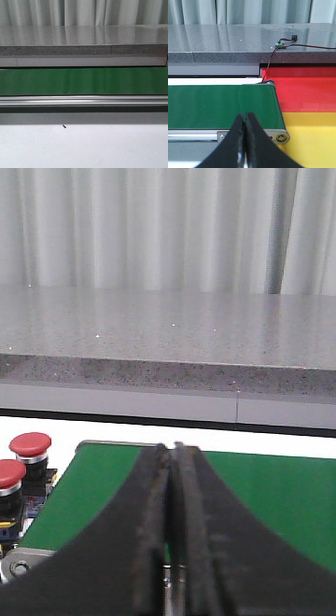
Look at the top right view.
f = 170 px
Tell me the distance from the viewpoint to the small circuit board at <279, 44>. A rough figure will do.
58 centimetres.

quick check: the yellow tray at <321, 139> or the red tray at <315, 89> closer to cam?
The yellow tray.

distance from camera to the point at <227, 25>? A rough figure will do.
106 centimetres.

